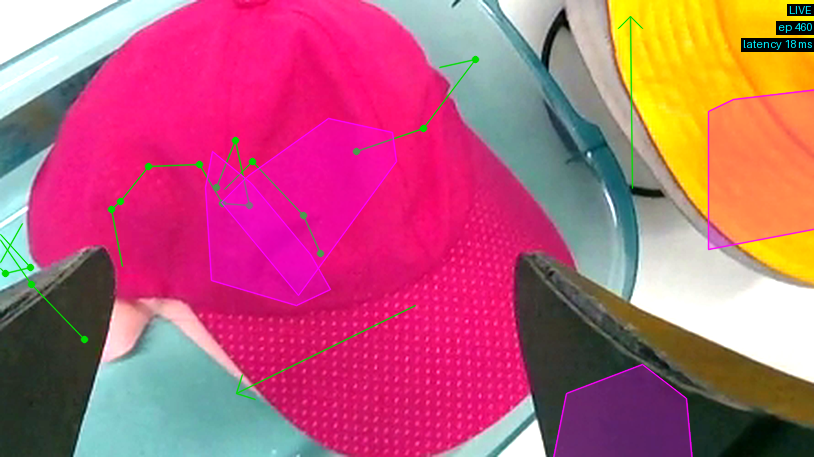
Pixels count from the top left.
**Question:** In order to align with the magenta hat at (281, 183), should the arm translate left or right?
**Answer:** left

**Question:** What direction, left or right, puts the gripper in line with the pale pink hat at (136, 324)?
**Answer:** left

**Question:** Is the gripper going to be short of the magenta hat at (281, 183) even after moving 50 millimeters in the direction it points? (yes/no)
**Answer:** yes

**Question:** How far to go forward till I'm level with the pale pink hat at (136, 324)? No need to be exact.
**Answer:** 77 millimeters

